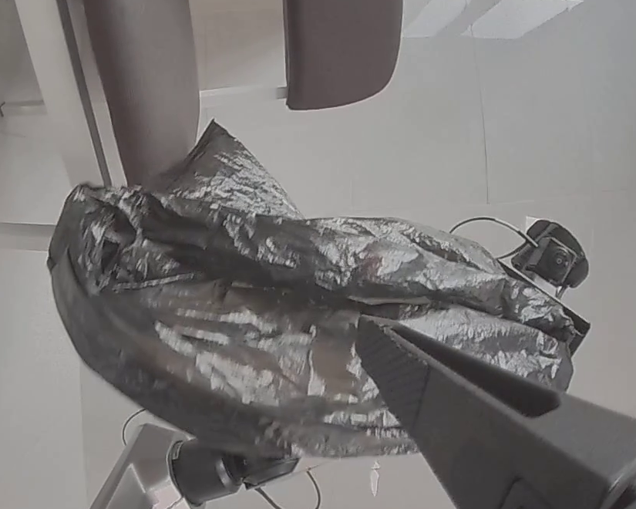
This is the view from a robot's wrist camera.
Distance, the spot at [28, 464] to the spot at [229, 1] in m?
about 1.349 meters
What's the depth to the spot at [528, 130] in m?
about 1.167 meters
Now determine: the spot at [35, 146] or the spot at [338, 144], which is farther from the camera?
the spot at [338, 144]
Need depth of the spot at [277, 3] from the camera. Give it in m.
about 0.966 meters
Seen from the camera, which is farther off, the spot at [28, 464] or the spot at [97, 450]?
the spot at [97, 450]
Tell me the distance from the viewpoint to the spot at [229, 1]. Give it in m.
about 0.915 meters
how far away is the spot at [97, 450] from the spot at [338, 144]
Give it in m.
about 1.200 meters
